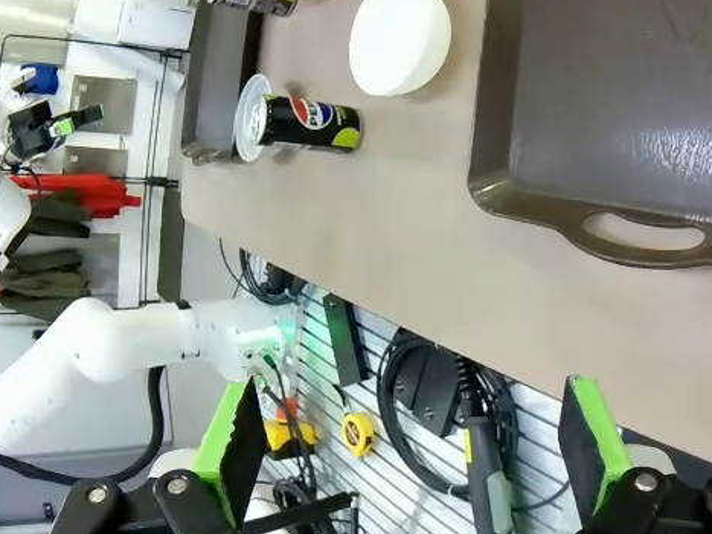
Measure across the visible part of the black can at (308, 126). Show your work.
Actual size ≈ 4.4 cm
Edges: (306, 145), (311, 101)
Apparent size = sqrt((311 - 306)^2 + (145 - 101)^2) = 44 px
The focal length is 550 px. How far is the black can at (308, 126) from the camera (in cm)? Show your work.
Distance = focal length * actual size / apparent size = 550 * 4.4 / 44 = 55.0 cm
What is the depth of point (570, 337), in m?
0.38
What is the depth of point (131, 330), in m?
0.82
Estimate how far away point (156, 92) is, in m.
3.75
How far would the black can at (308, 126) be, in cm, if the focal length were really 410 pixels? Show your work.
Distance = focal length * actual size / apparent size = 410 * 4.4 / 44 = 41.0 cm
